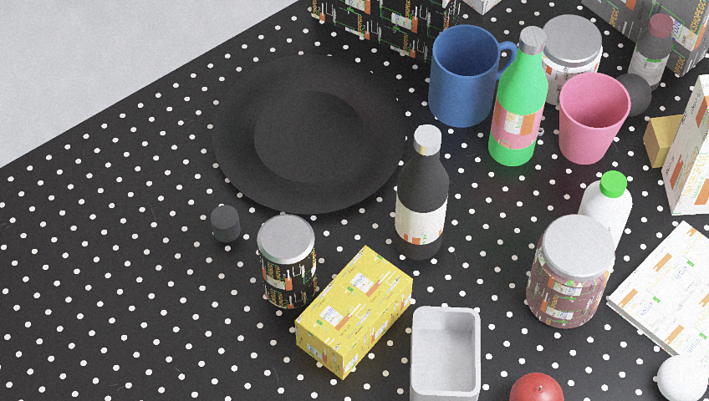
Judging from the image, the mug at (465, 59) is about 0.4 ft long.
Between the bottle at (421, 198) and the mug at (465, 59), the nearer to the camera turns out to be the bottle.
The mug at (465, 59) is approximately 0.3 ft in width.
Side to side, the width of the cylinder at (225, 223) is about 0.1 ft.
